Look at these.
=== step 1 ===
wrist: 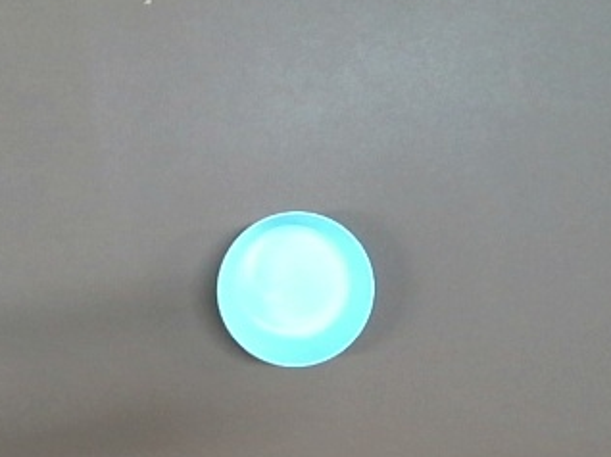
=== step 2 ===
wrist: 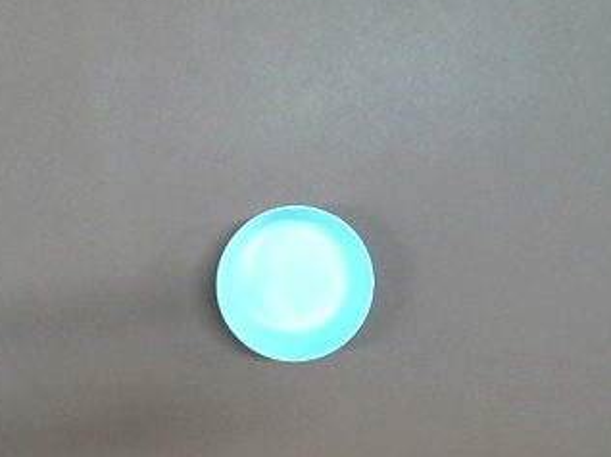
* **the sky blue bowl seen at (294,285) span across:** 4.9 inches
